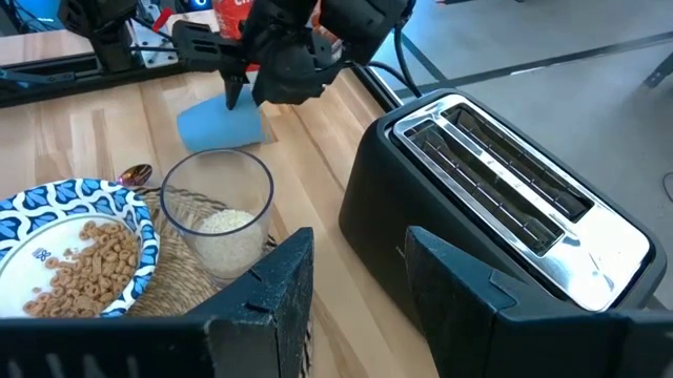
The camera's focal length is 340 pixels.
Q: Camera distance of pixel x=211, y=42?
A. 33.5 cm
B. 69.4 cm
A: A.
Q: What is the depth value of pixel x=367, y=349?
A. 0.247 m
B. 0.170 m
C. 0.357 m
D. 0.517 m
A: C.
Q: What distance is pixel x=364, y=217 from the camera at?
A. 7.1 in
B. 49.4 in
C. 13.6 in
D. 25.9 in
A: C.
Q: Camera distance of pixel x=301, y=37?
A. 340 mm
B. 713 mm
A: A.
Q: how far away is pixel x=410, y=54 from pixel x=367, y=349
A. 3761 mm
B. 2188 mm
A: B.
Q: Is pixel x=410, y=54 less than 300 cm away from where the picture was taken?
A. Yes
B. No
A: A.
